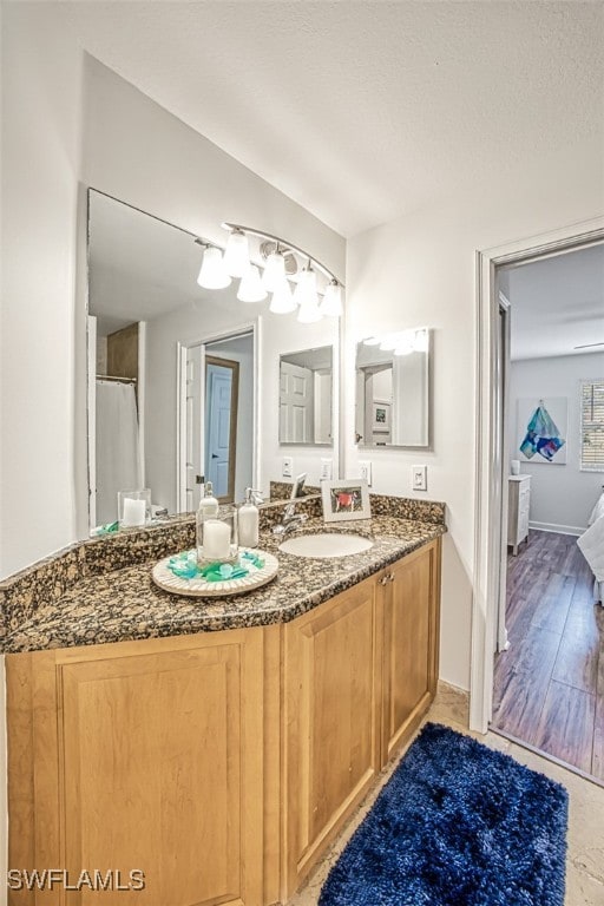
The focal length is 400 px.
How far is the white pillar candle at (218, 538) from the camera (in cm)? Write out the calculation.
Opposite edges: (216, 519), (216, 561)
Real size ≈ 11.6 cm
Apparent size = 561 - 519 = 42 px
Distance from the camera = focal length * real size / apparent size = 400 * 11.6 / 42 = 110.5 cm
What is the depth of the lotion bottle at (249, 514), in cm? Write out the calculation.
Opposite edges: (248, 488), (248, 548)
Real size ≈ 21.7 cm
Apparent size = 548 - 488 = 60 px
Distance from the camera = focal length * real size / apparent size = 400 * 21.7 / 60 = 144.7 cm
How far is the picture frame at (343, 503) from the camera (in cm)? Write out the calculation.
Opposite edges: (322, 501), (369, 501)
Real size ≈ 22.3 cm
Apparent size = 369 - 322 = 47 px
Distance from the camera = focal length * real size / apparent size = 400 * 22.3 / 47 = 189.8 cm
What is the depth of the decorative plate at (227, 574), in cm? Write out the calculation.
Opposite edges: (151, 575), (278, 571)
Real size ≈ 33.2 cm
Apparent size = sqrt((278 - 151)^2 + (575 - 571)^2) = 127 px
Distance from the camera = focal length * real size / apparent size = 400 * 33.2 / 127 = 104.6 cm
